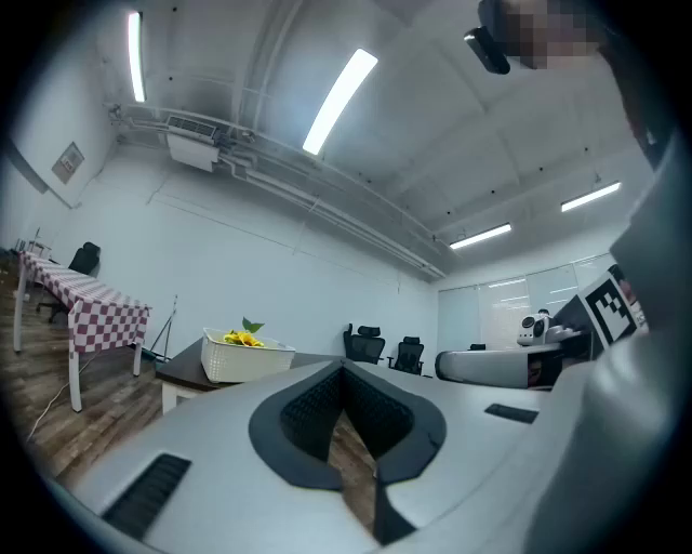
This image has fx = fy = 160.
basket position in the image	(248,359)
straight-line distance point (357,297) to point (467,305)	2.68 m
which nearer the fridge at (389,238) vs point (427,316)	not found
